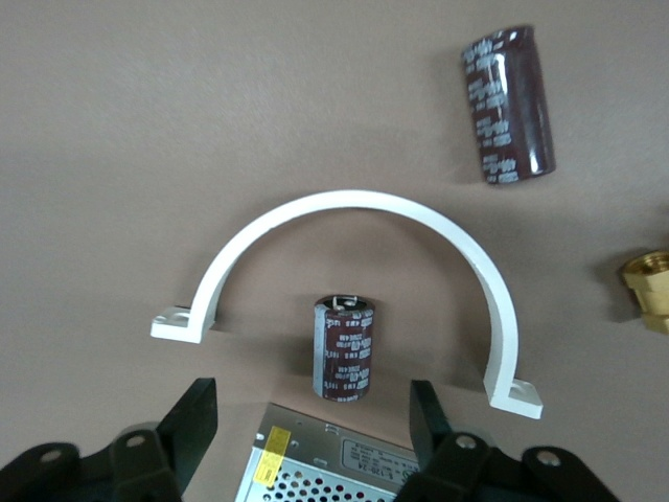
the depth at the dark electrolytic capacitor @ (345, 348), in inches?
7.6 in
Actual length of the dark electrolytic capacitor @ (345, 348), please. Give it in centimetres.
5.2 cm
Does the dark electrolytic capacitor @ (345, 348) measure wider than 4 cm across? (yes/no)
no
